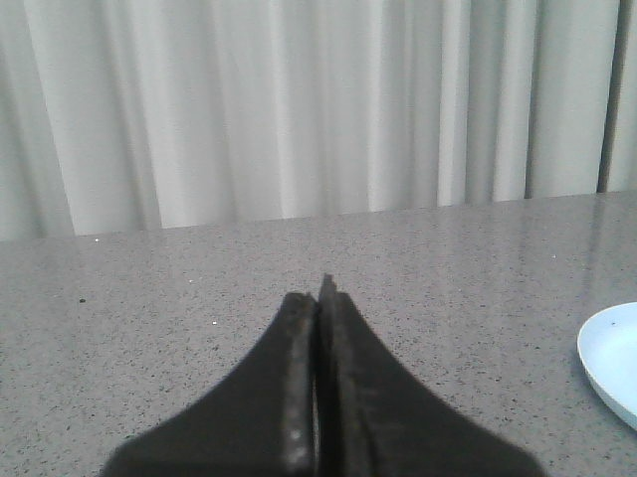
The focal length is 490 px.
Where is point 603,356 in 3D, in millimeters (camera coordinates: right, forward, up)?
(224, 387, -110)

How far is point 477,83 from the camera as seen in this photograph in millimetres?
718

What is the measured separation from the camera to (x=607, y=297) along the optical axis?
47.9 cm

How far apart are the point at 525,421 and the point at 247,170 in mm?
514

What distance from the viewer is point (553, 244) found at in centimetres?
60.0

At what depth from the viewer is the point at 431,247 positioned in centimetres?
61.5

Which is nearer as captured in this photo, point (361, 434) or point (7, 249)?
point (361, 434)

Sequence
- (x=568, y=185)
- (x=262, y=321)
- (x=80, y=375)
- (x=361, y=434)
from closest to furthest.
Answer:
(x=361, y=434) < (x=80, y=375) < (x=262, y=321) < (x=568, y=185)

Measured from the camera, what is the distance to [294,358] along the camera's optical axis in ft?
0.280

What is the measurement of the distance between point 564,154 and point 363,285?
0.432 metres

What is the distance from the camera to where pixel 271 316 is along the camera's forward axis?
483 mm

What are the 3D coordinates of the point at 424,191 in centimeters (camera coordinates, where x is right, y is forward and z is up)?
(16.5, 76.4, 4.0)

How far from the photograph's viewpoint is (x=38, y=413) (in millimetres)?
373

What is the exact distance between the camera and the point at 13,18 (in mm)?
650

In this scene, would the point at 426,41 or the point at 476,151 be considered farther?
the point at 476,151

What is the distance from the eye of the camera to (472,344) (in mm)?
420

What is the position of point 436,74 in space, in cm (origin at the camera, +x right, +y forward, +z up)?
(17.0, 71.0, 20.7)

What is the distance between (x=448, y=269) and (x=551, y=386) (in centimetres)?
20.1

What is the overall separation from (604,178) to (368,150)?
0.382 metres

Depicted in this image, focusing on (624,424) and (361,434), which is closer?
(361,434)

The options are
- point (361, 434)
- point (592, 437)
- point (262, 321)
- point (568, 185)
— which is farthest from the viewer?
point (568, 185)

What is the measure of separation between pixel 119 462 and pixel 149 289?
1.742ft

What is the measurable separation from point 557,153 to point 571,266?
27.4 centimetres
